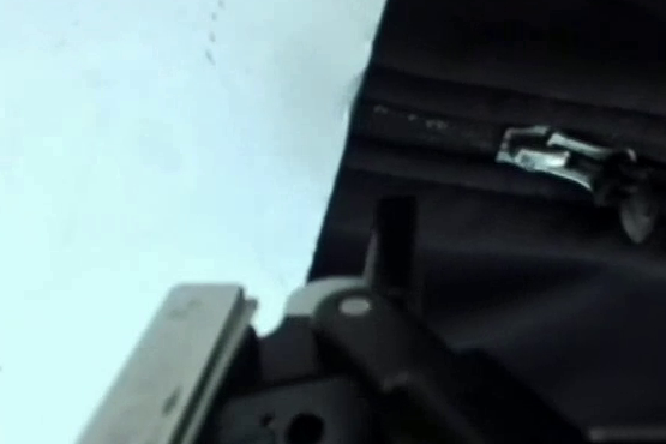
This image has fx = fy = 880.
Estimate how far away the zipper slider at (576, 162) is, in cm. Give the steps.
True size: about 3.4 cm
Edges: (516, 127), (653, 208)
Size in the image = sqrt((653 - 516)^2 + (208 - 127)^2) = 159 px
Distance = focal length * true size / size in the image = 880 * 3.4 / 159 = 18.8 cm
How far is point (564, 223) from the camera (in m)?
0.18
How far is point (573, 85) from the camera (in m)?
0.17
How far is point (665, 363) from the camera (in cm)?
19.9
